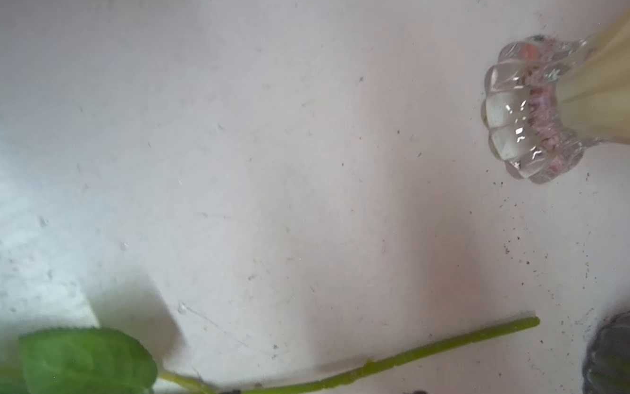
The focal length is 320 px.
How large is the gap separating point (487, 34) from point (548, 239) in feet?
0.468

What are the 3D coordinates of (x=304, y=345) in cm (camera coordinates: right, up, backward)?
(-0.6, -7.8, -17.2)

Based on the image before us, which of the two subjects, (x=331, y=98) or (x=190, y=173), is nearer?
(x=190, y=173)

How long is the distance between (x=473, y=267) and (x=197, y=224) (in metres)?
0.175

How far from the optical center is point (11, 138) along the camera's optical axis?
14.3 centimetres

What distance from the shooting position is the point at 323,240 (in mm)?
178

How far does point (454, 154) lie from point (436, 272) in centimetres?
7.3

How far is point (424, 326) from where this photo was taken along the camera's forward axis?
0.194 meters

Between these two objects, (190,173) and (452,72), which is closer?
(190,173)

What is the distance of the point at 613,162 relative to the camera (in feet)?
0.813

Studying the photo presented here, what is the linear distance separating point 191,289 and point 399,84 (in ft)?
0.525

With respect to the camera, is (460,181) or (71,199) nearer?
(71,199)

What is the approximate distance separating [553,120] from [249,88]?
0.616ft

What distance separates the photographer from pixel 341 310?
0.588ft

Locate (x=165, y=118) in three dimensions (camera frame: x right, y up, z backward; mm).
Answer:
(-71, 34, -160)

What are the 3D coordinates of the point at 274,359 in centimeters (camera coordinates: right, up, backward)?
(-2.2, -8.4, -16.7)

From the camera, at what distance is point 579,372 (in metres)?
0.228

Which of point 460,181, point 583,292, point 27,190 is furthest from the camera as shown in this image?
point 583,292

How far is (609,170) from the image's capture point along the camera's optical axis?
24.6 centimetres

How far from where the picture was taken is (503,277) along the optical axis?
0.697ft

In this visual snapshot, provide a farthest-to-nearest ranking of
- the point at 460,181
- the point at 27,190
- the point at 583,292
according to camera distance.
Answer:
the point at 583,292, the point at 460,181, the point at 27,190

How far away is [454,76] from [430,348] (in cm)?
16.4

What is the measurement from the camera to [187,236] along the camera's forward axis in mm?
159
